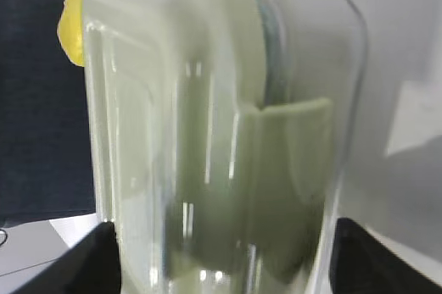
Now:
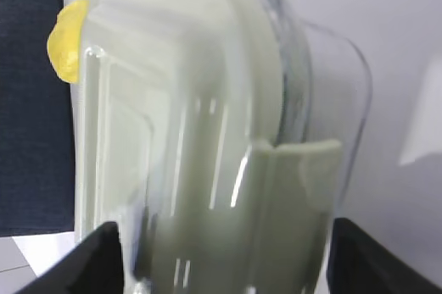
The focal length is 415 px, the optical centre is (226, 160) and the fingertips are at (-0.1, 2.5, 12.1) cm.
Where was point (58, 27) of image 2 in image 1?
[66, 13]
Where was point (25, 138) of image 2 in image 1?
[48, 125]
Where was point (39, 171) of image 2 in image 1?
[64, 156]
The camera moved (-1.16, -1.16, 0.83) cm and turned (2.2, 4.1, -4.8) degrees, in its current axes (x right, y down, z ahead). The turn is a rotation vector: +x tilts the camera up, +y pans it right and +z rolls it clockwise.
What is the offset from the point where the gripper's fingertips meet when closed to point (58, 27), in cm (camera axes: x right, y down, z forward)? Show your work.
Same point in image 1: (66, 13)
Lens distortion: small
Corrected for the turn = (66, 13) rotated by (-2.2, -4.1, 4.8) degrees = (46, 12)
Disparity in y = 12 - 27 = -15 px
Pixels from centre = 12 - 160 = -148 px
Depth = (focal length * move down - pixels from centre * move ahead) / disparity = (415 * (-1.16) - (-148) * 0.83) / (-15) = (-481.4 - (-122.84)) / (-15) = -358.56 / (-15) = 23.9 cm
Right of the camera = (x - centre x) * depth / focal length = (58 - 226) * 23.9 / 415 = -9.7 cm
Down from the camera = (y - centre y) * depth / focal length = (27 - 160) * 23.9 / 415 = -7.7 cm
From the fingertips = (right, down, depth) - fingertips = (-9.7, -7.7, 23.9) - (-0.1, 2.5, 12.1) = (-9.6, -10.2, 11.8) cm
Is that point where the fingertips would close? no
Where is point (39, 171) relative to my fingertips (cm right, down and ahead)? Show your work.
Same point in image 1: (64, 156)
Lens distortion: small
Corrected for the turn = (64, 156) rotated by (-2.2, -4.1, 4.8) degrees = (29, 157)
Disparity in y = 157 - 171 = -14 px
Pixels from centre = 157 - 160 = -3 px
Depth = (focal length * move down - pixels from centre * move ahead) / disparity = (415 * (-1.16) - (-3) * 0.83) / (-14) = (-481.4 - (-2.49)) / (-14) = -478.91 / (-14) = 34.2 cm
Right of the camera = (x - centre x) * depth / focal length = (39 - 226) * 34.2 / 415 = -15.4 cm
Down from the camera = (y - centre y) * depth / focal length = (171 - 160) * 34.2 / 415 = 0.9 cm
From the fingertips = (right, down, depth) - fingertips = (-15.4, 0.9, 34.2) - (-0.1, 2.5, 12.1) = (-15.3, -1.6, 22.1) cm
Is that point where the fingertips would close? no
